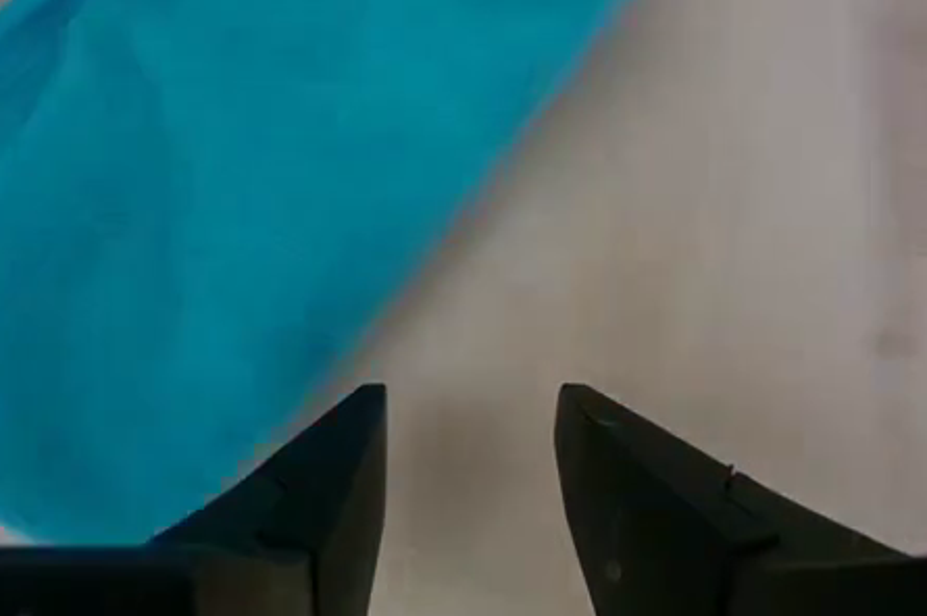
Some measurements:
Would you say the teal towel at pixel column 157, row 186 is left or right of the gripper?
Options: right | left
left
State the up/down offset of the teal towel from the gripper's pointing line in the end effector's frame.
Options: up by 34mm | down by 34mm
up by 34mm
How far does the hand need to go straight ahead to be even with the teal towel?
Options: 31mm | 13mm | 8mm | 20mm
31mm
